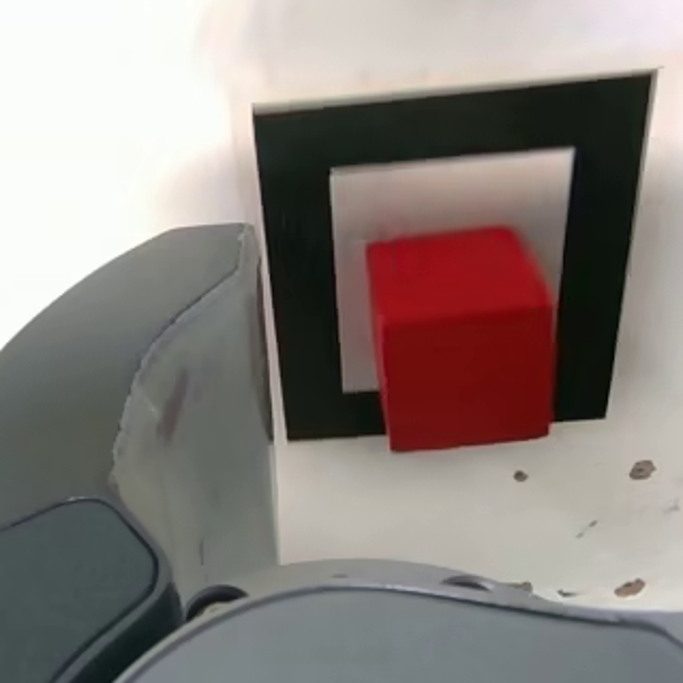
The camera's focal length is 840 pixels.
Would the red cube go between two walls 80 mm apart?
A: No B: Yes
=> B
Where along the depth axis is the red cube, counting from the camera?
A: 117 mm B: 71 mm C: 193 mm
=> C
